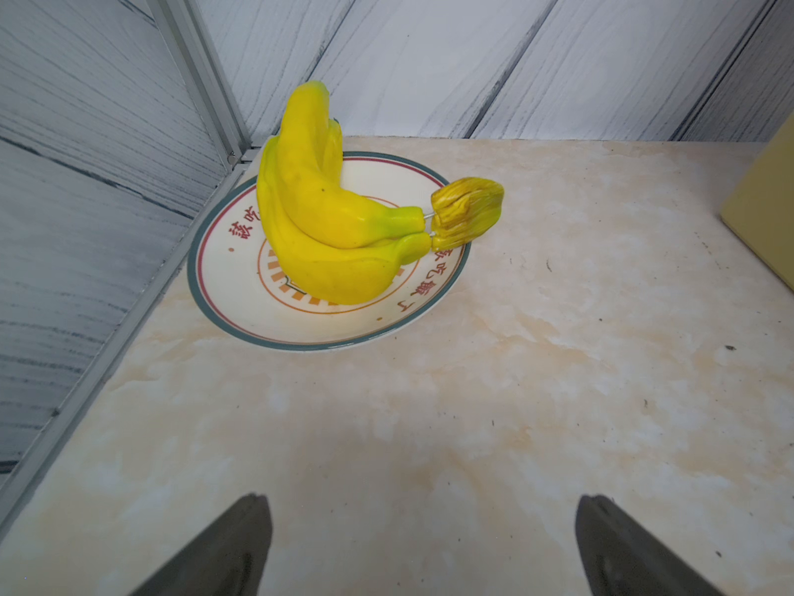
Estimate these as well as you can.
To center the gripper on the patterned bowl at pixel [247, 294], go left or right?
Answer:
left
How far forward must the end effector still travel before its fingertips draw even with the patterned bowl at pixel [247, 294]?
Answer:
~13.9 centimetres
